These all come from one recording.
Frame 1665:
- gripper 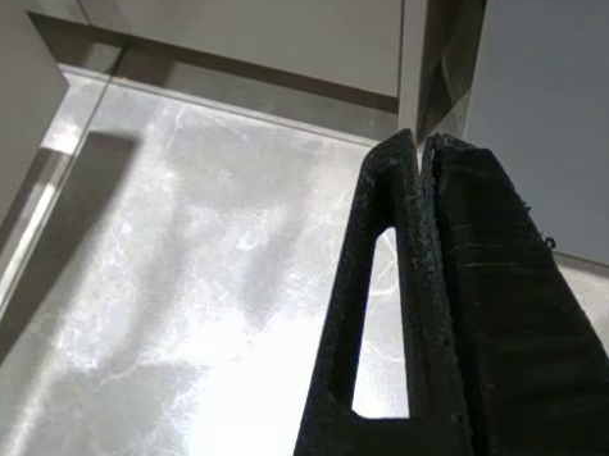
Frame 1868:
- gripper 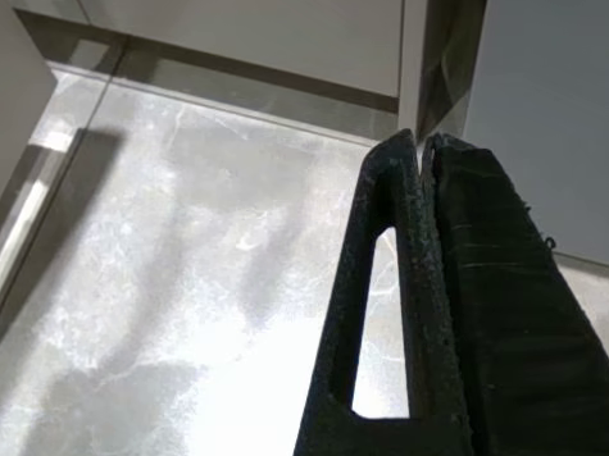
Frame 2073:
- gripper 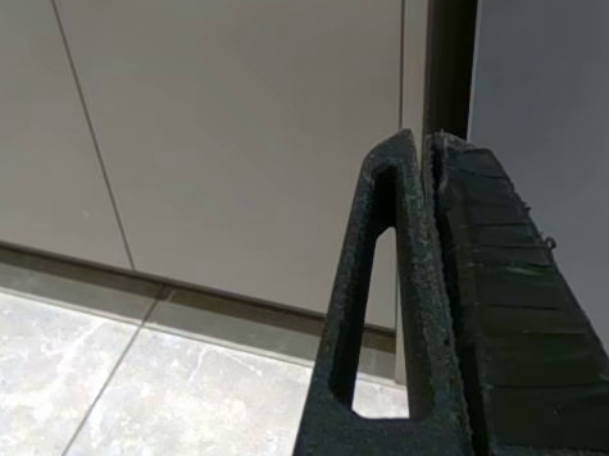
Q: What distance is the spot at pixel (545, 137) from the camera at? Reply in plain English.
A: Roughly 55.8 centimeters from the viewpoint.
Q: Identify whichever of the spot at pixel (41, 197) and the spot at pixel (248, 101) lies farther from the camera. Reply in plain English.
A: the spot at pixel (41, 197)
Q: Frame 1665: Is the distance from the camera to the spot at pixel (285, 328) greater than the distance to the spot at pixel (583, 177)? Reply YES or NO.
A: YES
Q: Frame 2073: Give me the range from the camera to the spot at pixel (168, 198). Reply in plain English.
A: About 86.9 centimeters from the camera.
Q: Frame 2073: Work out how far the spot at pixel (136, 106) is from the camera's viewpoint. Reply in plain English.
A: It's roughly 78.5 centimeters from the lens.
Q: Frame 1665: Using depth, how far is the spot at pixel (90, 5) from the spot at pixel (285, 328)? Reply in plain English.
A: 35.9 centimeters
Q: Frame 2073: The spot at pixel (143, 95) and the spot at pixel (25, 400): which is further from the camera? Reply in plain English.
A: The spot at pixel (25, 400) is the more distant one.
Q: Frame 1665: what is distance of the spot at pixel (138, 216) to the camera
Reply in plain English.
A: Its depth is about 84.6 centimeters.
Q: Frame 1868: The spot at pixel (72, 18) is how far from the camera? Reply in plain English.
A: About 82.0 centimeters.
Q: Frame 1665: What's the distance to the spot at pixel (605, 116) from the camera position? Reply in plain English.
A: It's roughly 54.7 centimeters from the lens.
